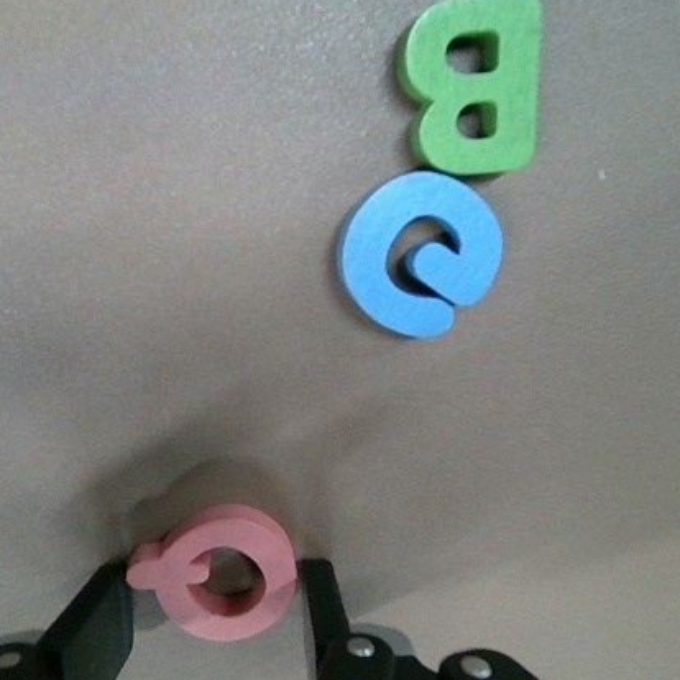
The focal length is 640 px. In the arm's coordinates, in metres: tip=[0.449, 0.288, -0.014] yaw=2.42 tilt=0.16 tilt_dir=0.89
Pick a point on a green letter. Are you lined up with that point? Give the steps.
Green letter: pixel (500, 22)
Where the gripper would land: (211, 593)
Offset right in the image: about 0.056 m
Offset up in the image: about 0.130 m
Image right, in the arm's axes = (cos(yaw), sin(yaw)) = (cos(2.42), sin(2.42)) = (-0.751, 0.661)
Image up, in the arm's axes = (-sin(yaw), cos(yaw)) = (-0.661, -0.751)
Move = offset right * image right + offset up * image up = 0.056 * (-0.751, 0.661) + 0.130 * (-0.661, -0.751) = (-0.128, -0.061) m
Target = tip + move = (0.449, 0.288) + (-0.128, -0.061) = (0.321, 0.227) m
Distance to move = sqrt((-0.128)^2 + (-0.061)^2) = 0.142 m
Lined up (within 0.02 m)? 0.142 >= 0.02, so no
